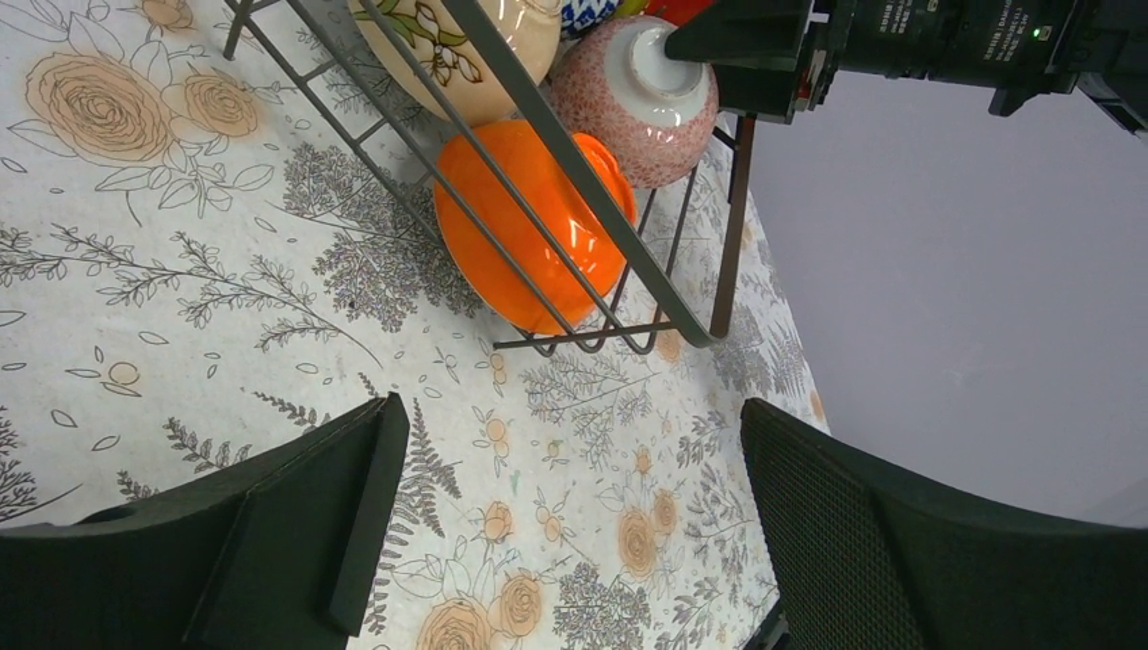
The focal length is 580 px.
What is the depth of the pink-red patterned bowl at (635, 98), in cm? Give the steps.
True size ≈ 10.6 cm
Opposite edges: (584, 40), (701, 157)
Size in the image = √((701 − 584)² + (157 − 40)²) = 165 px
Distance = focal length × true size / size in the image = 580 × 10.6 / 165 = 37.3 cm
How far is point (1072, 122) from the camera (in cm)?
65.0
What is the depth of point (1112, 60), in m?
0.291
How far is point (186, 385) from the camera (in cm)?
19.0
